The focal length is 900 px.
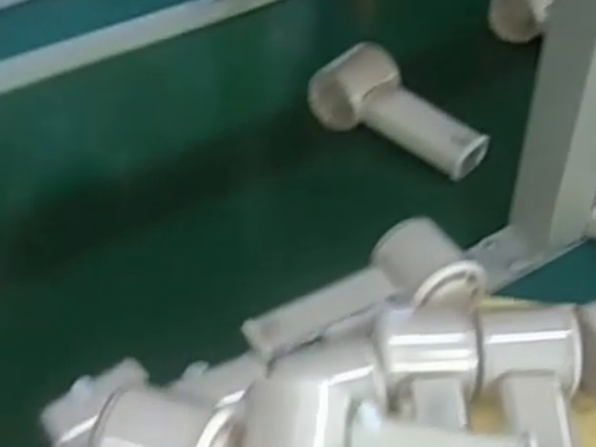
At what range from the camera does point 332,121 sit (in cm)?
76.5

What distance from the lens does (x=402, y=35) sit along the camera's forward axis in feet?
3.190

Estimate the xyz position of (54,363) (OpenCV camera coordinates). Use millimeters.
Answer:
(-216, 125, 787)

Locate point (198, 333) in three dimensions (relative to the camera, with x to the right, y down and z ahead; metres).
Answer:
(-0.090, 0.100, 0.802)

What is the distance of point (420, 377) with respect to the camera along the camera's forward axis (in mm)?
516

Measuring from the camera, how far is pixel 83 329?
0.793 m

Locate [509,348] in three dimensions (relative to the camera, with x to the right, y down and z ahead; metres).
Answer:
(0.124, 0.074, 0.521)

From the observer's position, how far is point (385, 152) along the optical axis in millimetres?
764

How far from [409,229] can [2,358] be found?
0.394 m

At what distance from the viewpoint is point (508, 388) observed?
0.518 metres

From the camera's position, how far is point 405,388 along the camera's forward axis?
0.513 metres

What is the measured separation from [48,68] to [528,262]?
20.24 inches

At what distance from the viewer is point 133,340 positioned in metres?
0.798

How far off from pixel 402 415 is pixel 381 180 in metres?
0.303

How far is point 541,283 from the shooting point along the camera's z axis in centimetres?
67.5
